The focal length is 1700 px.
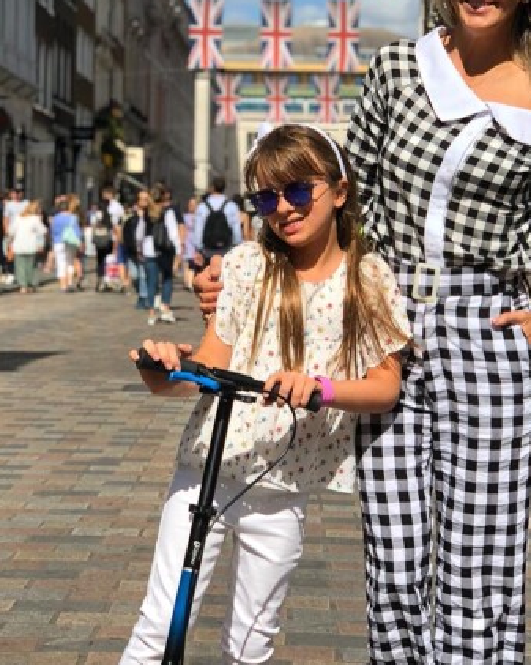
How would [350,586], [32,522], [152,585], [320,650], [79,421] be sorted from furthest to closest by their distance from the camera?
[79,421]
[32,522]
[350,586]
[320,650]
[152,585]

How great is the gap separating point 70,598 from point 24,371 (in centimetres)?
881

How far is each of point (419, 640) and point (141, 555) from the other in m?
3.14

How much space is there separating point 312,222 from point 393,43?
0.51 metres

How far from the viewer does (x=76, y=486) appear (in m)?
8.24

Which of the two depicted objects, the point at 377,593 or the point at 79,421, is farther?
the point at 79,421

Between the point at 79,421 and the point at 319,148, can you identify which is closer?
the point at 319,148

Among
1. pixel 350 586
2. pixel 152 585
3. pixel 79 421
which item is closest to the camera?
pixel 152 585

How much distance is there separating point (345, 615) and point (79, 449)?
13.8ft

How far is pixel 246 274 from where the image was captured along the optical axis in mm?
3297

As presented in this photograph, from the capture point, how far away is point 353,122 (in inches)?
140

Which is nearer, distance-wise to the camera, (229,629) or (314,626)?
(229,629)

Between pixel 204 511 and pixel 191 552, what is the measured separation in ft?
0.26

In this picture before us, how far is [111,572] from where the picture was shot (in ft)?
20.3

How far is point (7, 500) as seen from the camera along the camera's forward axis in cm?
780

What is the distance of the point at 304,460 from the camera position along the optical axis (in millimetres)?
3294

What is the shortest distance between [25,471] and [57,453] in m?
0.71

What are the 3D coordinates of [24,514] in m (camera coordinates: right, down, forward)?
(-1.04, 0.79, 7.41)

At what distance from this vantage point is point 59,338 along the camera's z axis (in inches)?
728

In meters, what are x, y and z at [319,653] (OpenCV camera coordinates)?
(0.16, 0.95, 5.06)

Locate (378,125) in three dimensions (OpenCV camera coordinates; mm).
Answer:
(234, -428, 3510)

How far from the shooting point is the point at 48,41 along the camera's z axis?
58.4 m

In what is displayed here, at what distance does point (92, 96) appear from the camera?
7043cm
